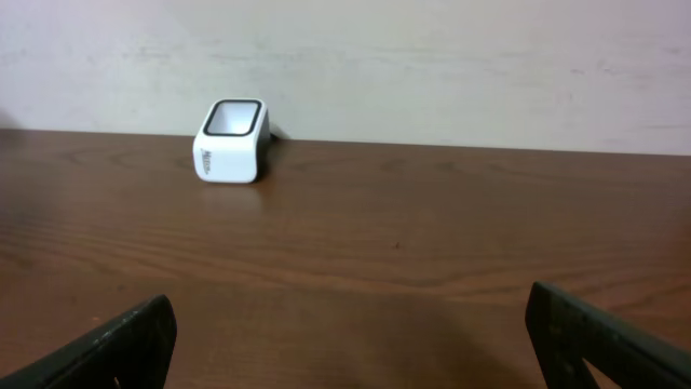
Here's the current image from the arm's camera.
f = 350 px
The forward distance from the fingertips along the gripper's axis to the white box-shaped barcode scanner is 380 millimeters.
The off-center distance of the white box-shaped barcode scanner from the gripper centerline is 146 millimeters to the left.
